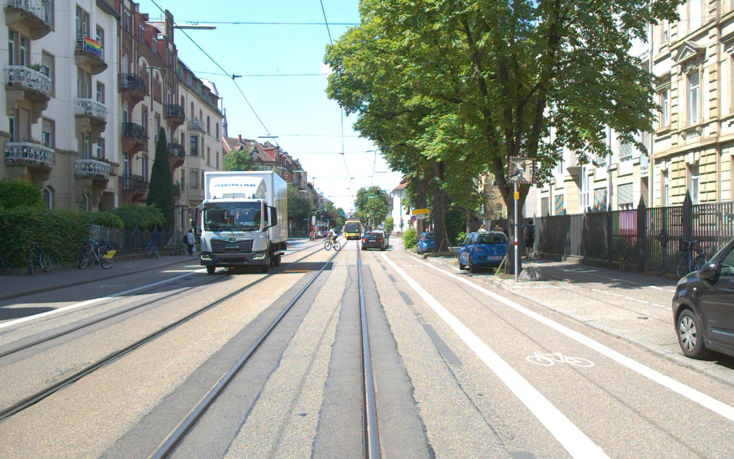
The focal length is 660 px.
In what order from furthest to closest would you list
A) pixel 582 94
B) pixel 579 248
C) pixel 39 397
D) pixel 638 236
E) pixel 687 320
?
pixel 579 248
pixel 638 236
pixel 582 94
pixel 687 320
pixel 39 397

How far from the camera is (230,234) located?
23.3m

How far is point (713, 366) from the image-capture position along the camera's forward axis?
7.66m

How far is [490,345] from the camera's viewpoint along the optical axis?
877 cm

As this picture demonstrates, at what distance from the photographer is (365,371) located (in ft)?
23.4

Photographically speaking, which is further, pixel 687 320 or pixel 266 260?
pixel 266 260

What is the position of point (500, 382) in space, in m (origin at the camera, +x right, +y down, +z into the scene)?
(1.32, 1.45, 6.55)

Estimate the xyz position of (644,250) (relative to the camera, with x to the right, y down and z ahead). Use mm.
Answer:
(8838, 648, 21034)

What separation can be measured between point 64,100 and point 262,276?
2393 centimetres

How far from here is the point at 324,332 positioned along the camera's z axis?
31.6 feet

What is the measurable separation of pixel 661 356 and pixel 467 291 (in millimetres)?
8356

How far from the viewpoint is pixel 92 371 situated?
7.13 meters

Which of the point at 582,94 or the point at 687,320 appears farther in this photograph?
the point at 582,94

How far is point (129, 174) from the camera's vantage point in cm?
5015

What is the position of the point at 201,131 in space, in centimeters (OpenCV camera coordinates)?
(-1696, -958, 6800)

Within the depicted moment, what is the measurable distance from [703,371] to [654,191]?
91.9 ft

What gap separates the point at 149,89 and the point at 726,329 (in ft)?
175

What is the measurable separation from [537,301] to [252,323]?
267 inches

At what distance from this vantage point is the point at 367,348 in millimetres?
8558

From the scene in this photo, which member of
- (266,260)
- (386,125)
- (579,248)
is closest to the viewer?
(266,260)

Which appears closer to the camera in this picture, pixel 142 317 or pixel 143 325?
pixel 143 325

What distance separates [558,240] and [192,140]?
49.2m

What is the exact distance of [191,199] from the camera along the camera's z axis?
6705 centimetres
